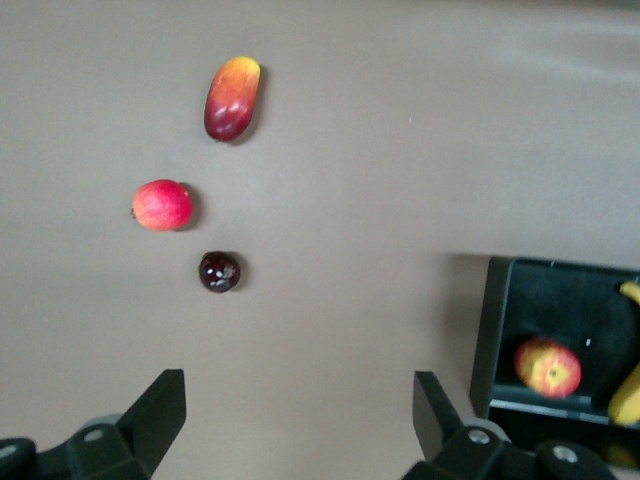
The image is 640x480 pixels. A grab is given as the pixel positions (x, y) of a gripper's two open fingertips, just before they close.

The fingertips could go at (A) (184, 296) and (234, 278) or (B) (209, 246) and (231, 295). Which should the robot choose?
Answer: B

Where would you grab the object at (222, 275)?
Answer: [[211, 244], [233, 295]]

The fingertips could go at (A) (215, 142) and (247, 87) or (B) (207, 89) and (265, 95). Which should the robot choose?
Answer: B

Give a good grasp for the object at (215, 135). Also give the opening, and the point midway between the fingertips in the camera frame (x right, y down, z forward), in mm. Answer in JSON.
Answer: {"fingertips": [[206, 95], [260, 117]], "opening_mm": 87, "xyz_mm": [-128, -196, 550]}

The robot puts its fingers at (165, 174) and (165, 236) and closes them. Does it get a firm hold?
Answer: Yes

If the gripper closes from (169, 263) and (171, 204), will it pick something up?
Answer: No

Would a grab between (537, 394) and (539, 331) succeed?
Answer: Yes

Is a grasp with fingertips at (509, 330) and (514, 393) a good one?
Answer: No

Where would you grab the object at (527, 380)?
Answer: [[519, 386], [566, 340]]

